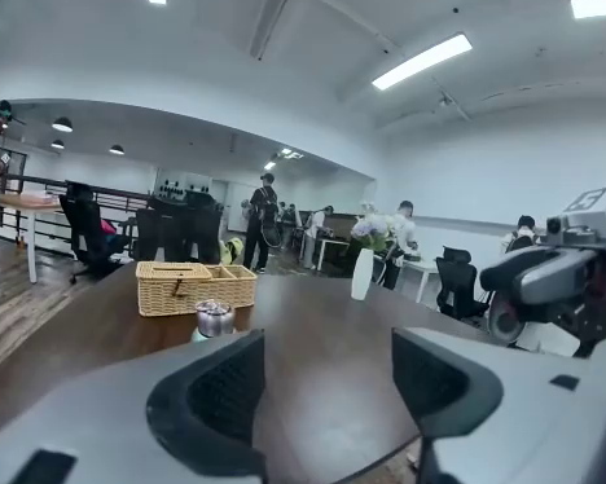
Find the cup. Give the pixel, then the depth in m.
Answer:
[213,320], 0.247 m

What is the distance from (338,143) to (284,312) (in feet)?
10.411

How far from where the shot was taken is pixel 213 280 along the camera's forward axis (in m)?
0.478

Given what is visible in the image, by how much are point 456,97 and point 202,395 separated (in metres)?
3.304

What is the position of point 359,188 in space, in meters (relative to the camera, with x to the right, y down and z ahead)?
(1.203, -1.167, 3.995)

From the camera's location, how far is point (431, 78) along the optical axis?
1599 mm

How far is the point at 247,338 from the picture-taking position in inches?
3.44

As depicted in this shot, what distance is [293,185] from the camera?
525.5cm

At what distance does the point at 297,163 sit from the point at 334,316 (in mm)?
5076

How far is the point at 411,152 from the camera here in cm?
283.8

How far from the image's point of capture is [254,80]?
2361 mm

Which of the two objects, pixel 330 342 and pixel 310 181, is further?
pixel 310 181

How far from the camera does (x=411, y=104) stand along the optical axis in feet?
7.612

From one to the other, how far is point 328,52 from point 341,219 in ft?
10.703

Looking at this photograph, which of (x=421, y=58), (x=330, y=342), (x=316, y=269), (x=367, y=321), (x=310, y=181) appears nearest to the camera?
(x=330, y=342)

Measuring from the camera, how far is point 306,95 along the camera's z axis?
266.1 centimetres

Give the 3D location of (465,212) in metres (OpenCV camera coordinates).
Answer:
(2.165, -0.375, 2.067)

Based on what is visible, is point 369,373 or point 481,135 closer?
point 369,373
